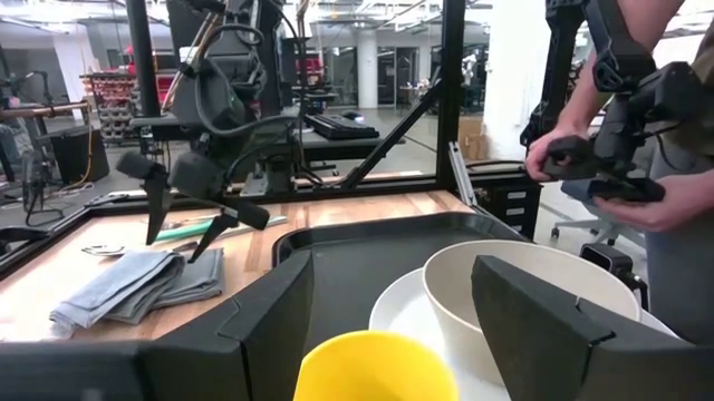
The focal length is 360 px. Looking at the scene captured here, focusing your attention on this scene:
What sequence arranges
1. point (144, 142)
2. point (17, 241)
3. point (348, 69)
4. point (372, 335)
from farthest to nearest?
point (348, 69) → point (144, 142) → point (17, 241) → point (372, 335)

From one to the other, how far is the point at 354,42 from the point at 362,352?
4843 mm

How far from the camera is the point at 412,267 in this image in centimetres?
48.6

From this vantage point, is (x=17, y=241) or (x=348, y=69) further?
(x=348, y=69)

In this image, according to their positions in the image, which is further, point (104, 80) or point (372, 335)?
point (104, 80)

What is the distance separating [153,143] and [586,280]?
1228 millimetres

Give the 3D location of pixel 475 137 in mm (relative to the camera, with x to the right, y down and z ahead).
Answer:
(1367, -792, 4265)

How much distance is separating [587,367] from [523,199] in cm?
89.7

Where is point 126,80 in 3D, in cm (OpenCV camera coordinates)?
(-258.2, -137.0, 395.6)

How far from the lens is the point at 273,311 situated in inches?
2.77

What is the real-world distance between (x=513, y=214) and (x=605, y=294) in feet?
1.943

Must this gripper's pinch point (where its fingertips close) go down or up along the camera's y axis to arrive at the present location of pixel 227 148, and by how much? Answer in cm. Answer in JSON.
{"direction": "up", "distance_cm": 8.7}

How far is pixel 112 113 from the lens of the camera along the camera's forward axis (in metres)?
3.978

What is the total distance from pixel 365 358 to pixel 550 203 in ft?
10.438

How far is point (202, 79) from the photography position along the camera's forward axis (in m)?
0.384

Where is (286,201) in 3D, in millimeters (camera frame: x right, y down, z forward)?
(-158, -7, 774)

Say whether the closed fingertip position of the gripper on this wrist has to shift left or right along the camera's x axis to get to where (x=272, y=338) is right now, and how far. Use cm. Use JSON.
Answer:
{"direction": "left", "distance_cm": 2.7}

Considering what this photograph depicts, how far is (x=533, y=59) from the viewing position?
12.326 ft

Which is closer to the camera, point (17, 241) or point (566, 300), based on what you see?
point (566, 300)

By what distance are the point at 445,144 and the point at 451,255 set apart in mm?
480

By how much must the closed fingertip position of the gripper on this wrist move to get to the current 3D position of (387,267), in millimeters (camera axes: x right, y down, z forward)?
(27, 67, 379)

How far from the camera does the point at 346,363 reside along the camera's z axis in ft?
0.771

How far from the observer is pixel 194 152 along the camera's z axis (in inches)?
16.48

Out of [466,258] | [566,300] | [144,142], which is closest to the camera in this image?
[566,300]

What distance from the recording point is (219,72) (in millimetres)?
389

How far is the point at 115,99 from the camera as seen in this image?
397.3cm

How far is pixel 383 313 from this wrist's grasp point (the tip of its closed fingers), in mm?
277
